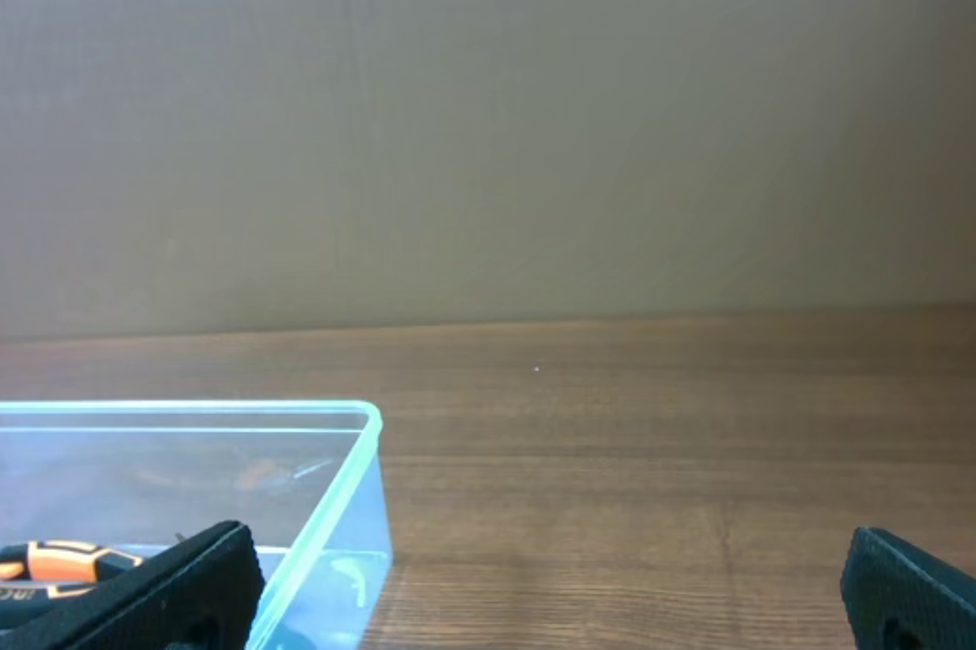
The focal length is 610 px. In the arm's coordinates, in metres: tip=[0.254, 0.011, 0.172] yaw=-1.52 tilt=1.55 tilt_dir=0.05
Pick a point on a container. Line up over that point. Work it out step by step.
Container: at (108, 473)
Going straight down, the gripper lands: below the picture
Offset right in the picture ≈ -0.267 m
Offset up in the picture ≈ 0.205 m
Picture right, in the arm's axes = (cos(yaw), sin(yaw)) = (cos(-1.52), sin(-1.52)) = (0.051, -0.999)
Picture up, in the arm's axes = (-sin(yaw), cos(yaw)) = (0.999, 0.051)
Move = offset right × picture right + offset up × picture up = -0.267 × (0.051, -0.999) + 0.205 × (0.999, 0.051) = (0.191, 0.277) m
Target = tip + move = (0.254, 0.011) + (0.191, 0.277) = (0.445, 0.288) m
Distance to move = √(0.191² + 0.277²) = 0.336 m
Lined up to begin with (within 0.02 m)? 0.336 ≥ 0.02, so no
